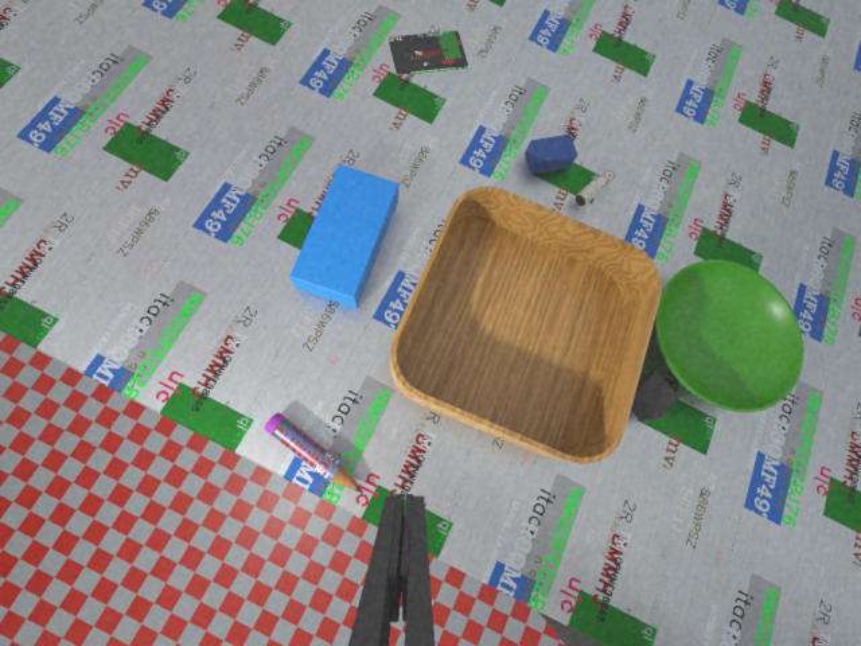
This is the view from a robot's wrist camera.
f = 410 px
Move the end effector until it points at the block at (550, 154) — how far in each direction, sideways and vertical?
Right by 13.7 centimetres / up by 15.1 centimetres
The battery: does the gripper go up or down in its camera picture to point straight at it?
Up
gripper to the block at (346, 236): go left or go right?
Left
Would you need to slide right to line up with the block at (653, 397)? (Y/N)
Y
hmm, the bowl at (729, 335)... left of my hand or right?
Right
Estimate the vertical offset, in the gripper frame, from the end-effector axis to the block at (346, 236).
Up by 7.2 centimetres
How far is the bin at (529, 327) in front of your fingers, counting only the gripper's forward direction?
27.3 centimetres
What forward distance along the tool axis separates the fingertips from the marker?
18.5 centimetres
